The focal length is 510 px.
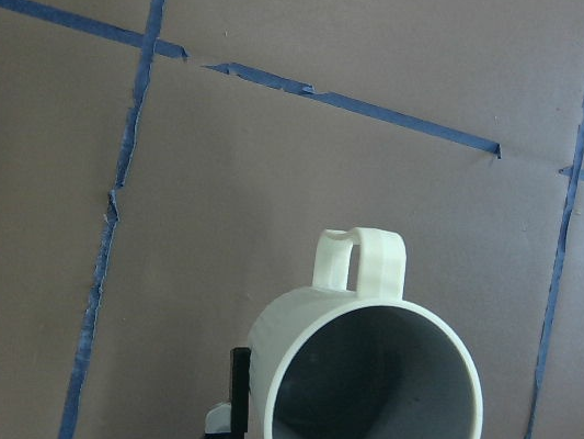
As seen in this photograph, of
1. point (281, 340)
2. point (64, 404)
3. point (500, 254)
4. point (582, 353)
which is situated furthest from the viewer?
point (582, 353)

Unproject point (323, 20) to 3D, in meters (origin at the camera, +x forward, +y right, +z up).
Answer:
(0.400, 0.025, 0.154)

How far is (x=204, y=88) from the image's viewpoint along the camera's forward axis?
0.370m

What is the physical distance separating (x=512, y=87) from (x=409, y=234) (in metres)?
0.165

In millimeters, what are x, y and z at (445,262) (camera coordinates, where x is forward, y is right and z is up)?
(438, 131, -37)

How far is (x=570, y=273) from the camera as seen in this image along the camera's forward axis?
1.583ft

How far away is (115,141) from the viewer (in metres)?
0.351

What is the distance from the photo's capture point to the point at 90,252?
34.6cm

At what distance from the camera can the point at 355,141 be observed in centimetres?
41.0

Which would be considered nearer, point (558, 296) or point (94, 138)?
point (94, 138)

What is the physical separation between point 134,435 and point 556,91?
46.1 cm

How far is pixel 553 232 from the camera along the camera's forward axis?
1.560 ft

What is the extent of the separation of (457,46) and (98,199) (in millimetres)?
317

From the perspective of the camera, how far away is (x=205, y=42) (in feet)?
1.216

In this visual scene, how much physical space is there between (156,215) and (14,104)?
11.5 cm

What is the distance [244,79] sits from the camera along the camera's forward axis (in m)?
0.380

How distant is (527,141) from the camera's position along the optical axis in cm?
46.5

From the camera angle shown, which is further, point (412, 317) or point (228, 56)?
point (228, 56)

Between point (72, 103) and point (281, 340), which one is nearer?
point (281, 340)

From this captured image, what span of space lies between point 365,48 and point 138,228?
22.6 centimetres

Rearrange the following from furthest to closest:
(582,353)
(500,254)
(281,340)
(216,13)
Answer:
(582,353) → (500,254) → (216,13) → (281,340)

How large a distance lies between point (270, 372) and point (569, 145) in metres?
0.411

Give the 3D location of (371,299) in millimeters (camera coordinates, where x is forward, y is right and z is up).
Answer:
(208, 33, -32)
